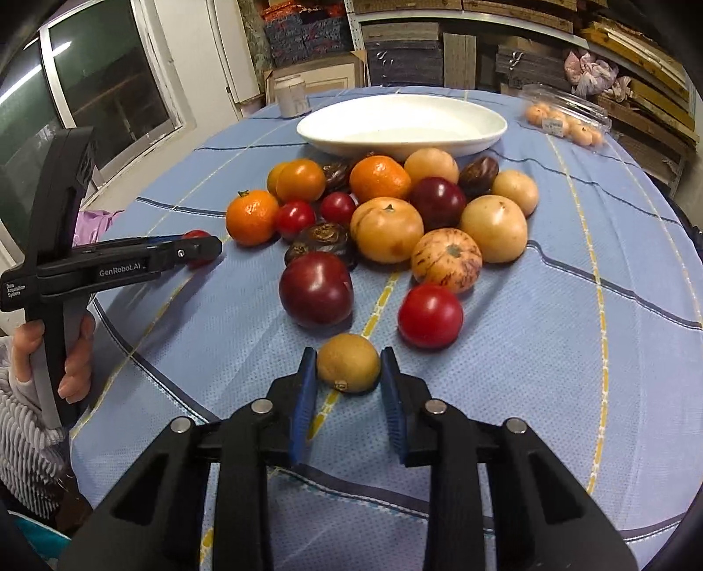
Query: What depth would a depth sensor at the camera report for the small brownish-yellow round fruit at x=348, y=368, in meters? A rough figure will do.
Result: It's roughly 0.11 meters from the lens.
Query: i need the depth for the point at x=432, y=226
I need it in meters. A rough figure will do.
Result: I'd say 0.17 meters.
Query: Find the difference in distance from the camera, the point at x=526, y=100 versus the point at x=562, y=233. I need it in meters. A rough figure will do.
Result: Looks like 0.14 meters.
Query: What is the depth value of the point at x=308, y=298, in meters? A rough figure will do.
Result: Its depth is about 0.13 meters.
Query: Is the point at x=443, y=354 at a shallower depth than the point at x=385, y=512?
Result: no
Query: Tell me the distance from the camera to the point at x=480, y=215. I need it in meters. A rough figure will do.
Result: Its depth is about 0.14 meters.
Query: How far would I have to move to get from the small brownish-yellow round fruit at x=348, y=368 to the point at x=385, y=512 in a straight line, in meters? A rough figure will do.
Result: Around 0.07 meters, point to point.
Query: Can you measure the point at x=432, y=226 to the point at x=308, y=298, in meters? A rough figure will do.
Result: 0.09 meters or so.
